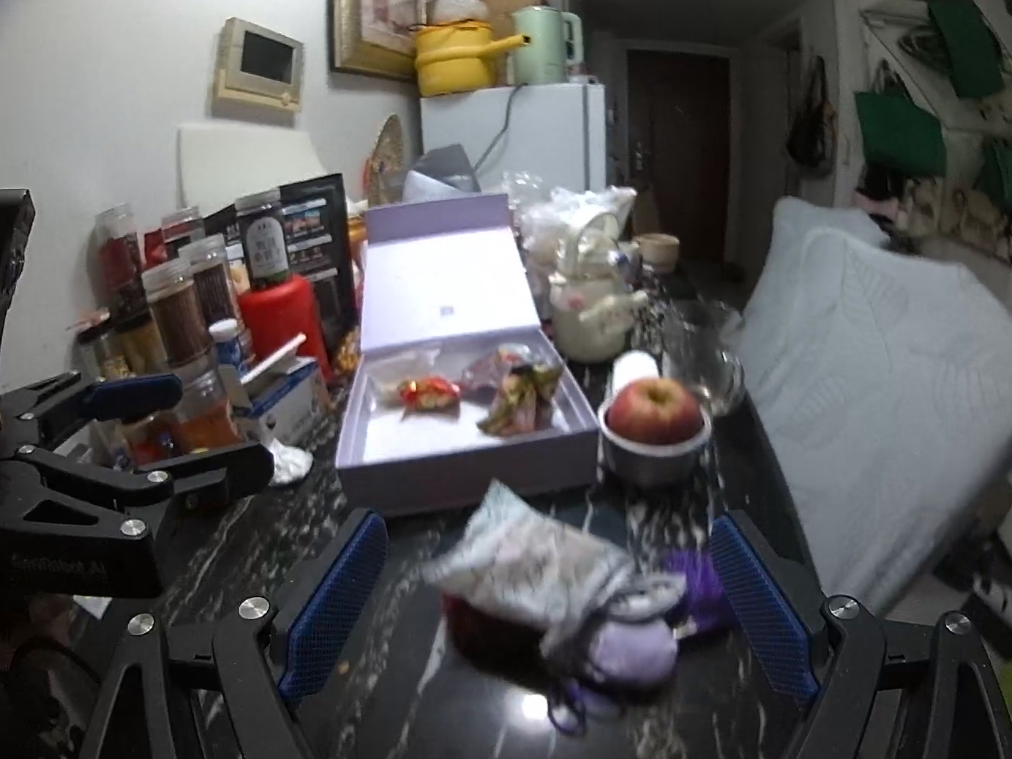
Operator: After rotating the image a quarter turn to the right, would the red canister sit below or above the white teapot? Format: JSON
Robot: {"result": "above"}
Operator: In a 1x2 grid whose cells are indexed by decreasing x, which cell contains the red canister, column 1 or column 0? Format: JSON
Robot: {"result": "column 1"}
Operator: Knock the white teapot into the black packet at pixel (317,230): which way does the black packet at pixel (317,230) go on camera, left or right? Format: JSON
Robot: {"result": "left"}
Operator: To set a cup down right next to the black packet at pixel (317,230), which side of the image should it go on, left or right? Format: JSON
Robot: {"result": "left"}
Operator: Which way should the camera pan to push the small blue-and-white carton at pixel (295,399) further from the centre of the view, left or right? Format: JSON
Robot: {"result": "right"}
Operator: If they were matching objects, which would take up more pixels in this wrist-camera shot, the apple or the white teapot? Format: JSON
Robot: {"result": "the apple"}
